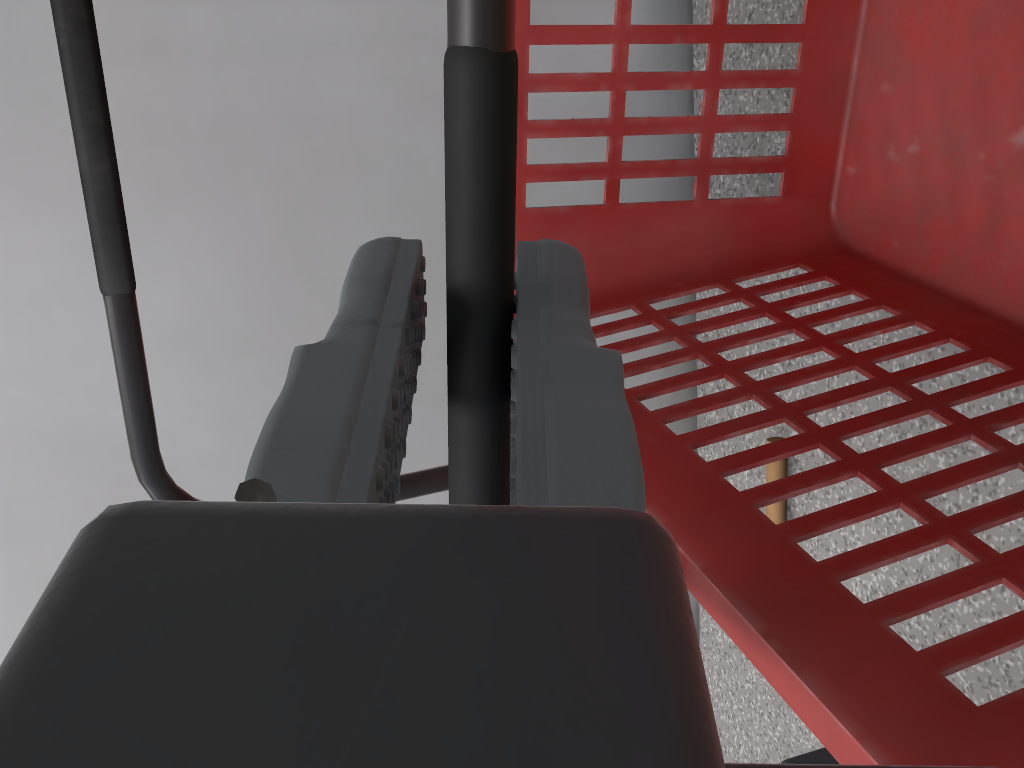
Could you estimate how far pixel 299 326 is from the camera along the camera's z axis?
0.660m

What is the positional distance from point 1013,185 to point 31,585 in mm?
620

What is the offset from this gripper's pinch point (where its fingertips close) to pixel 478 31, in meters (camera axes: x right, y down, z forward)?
(0.003, -0.028, -0.042)

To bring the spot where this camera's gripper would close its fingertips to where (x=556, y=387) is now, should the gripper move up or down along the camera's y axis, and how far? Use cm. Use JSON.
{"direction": "down", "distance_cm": 1.8}

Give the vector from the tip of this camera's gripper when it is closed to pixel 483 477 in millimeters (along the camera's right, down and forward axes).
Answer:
(3, 32, -15)

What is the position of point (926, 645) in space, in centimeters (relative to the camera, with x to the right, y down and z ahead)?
(24.2, 15.3, 56.7)

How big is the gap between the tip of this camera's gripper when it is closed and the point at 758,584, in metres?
0.198

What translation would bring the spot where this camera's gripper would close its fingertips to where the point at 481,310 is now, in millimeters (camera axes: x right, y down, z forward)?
(3, 7, -27)

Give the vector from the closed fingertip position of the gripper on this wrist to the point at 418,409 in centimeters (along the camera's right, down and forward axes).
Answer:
(-6.0, 3.6, 53.4)

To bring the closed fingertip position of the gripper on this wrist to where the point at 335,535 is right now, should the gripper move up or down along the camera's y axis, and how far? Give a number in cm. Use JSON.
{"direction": "down", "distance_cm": 2.5}

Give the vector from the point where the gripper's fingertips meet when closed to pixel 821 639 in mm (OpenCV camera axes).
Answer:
(102, 96, 130)

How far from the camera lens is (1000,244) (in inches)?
18.67

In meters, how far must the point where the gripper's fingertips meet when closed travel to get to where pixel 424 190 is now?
0.519

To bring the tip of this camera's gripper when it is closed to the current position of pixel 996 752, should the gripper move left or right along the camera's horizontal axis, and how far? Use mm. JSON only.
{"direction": "right", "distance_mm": 135}

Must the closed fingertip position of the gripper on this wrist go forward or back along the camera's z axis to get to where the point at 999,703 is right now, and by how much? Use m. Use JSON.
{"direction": "forward", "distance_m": 0.102}

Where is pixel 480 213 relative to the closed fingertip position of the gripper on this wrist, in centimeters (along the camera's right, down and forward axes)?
(0.3, -0.6, -3.3)

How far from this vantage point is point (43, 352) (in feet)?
1.993

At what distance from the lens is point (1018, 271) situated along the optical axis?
466 millimetres

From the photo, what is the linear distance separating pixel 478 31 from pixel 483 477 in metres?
0.066
